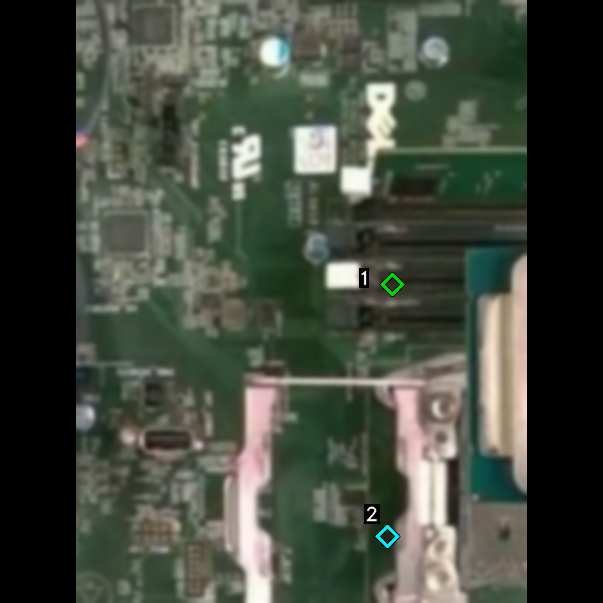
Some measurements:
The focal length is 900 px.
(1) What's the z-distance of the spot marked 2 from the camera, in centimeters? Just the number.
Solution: 24.5
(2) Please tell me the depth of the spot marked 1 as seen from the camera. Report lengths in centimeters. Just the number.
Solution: 24.8
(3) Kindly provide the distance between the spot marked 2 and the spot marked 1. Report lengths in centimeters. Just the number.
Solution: 6.9
